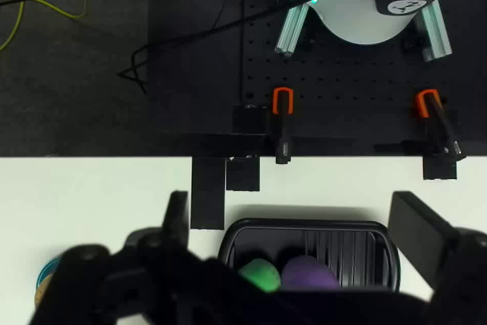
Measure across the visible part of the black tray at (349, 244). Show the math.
Physical size ≈ 25.1 cm
Opposite edges: (222, 243), (398, 257)
Apparent size = √((398 − 222)² + (257 − 243)²) = 177 px
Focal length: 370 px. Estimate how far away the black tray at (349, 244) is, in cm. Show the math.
Depth = focal length × physical size / apparent size = 370 × 25.1 / 177 = 52.5 cm
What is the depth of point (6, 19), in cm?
138.6
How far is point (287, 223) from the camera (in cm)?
52.7
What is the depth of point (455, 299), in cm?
8.3
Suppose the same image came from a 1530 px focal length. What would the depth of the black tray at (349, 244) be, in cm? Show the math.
Depth = focal length × physical size / apparent size = 1530 × 25.1 / 177 = 217.0 cm
